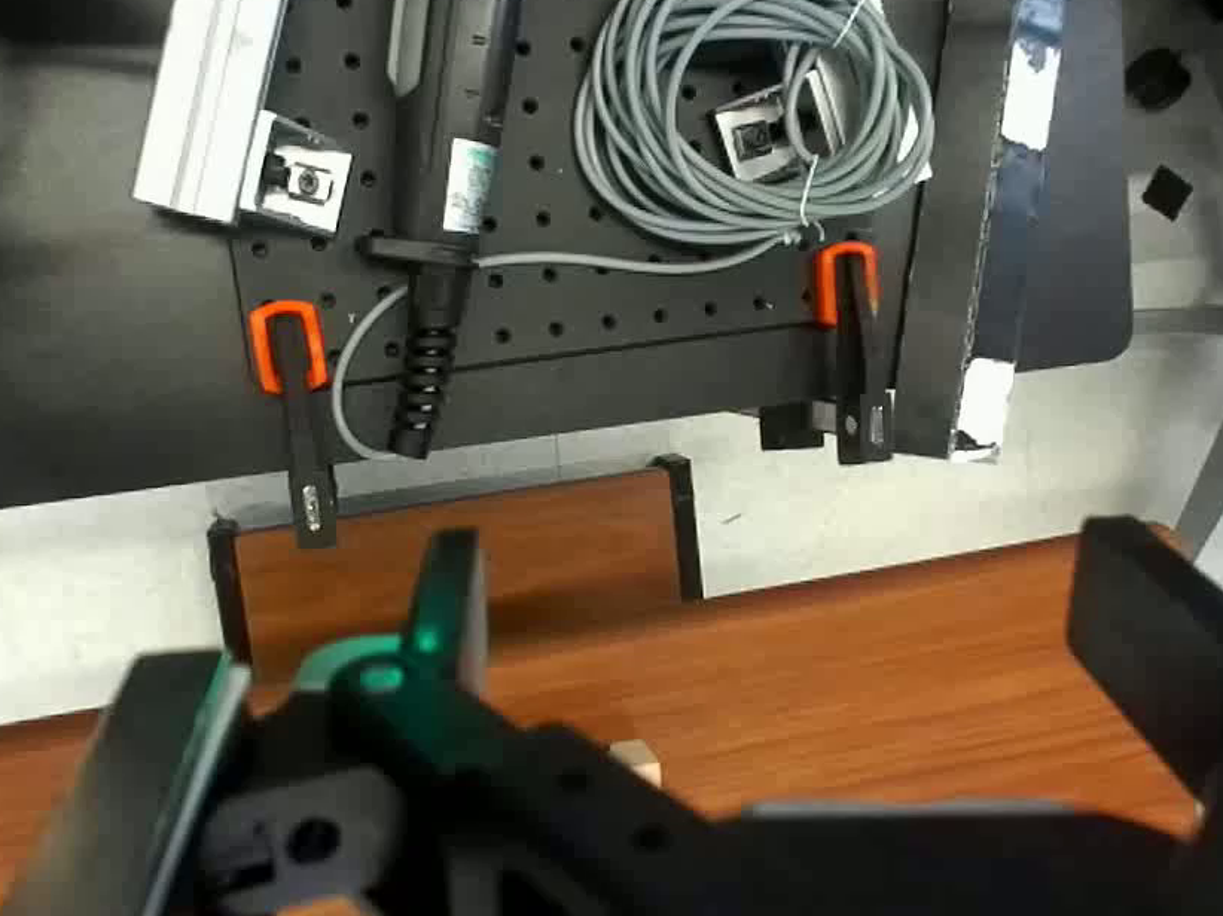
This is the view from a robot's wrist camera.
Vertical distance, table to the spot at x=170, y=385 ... 0.000 m
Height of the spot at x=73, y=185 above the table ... 0.000 m
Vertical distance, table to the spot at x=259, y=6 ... 0.036 m
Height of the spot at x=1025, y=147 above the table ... 0.025 m
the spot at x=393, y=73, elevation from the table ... 0.029 m
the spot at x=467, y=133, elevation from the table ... 0.045 m
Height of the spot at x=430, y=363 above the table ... 0.027 m
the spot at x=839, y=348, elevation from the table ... 0.020 m
